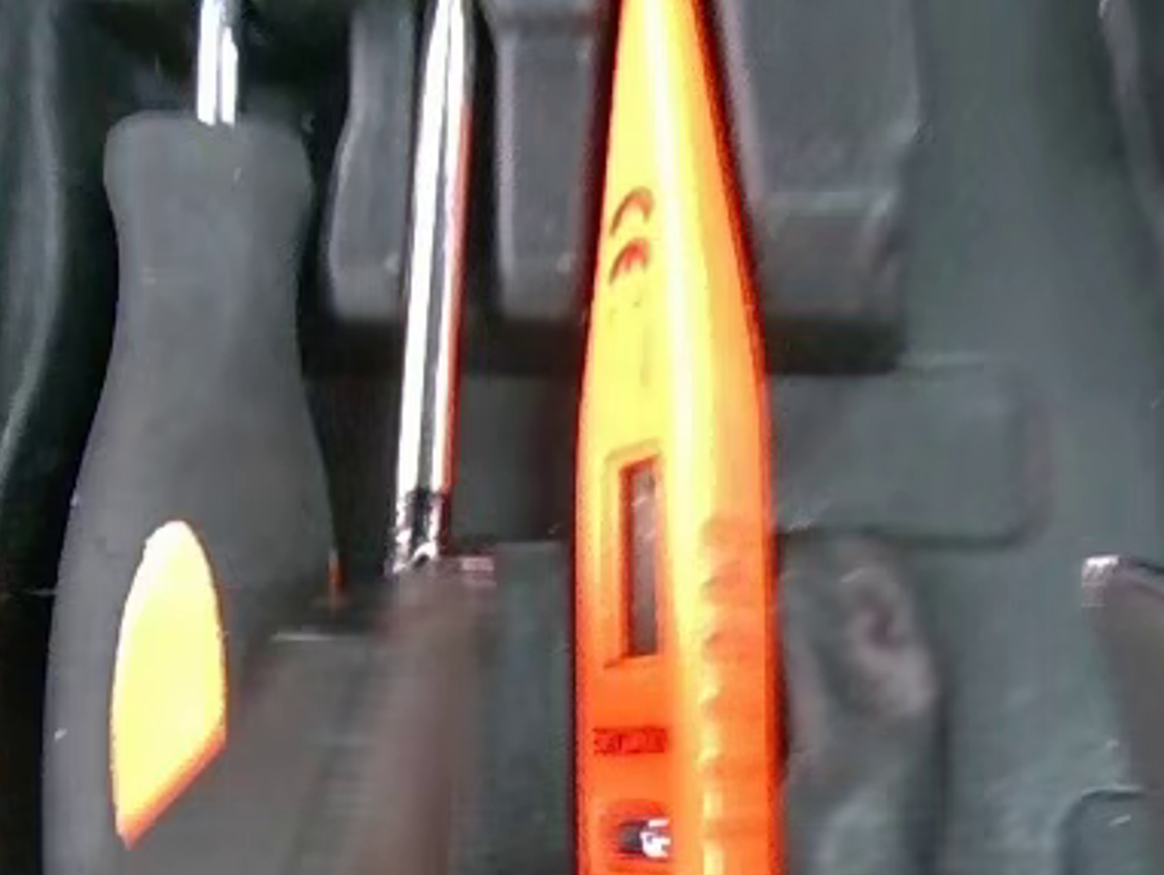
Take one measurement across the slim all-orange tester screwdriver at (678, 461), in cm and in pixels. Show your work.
Physical span ≈ 1.8 cm
Edge pixels: (576, 464), (768, 459)
Span in pixels = √((768 - 576)² + (464 - 459)²) = 192 px
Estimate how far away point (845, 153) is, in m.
0.11
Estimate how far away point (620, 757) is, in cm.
10.2
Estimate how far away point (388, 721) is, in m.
0.08
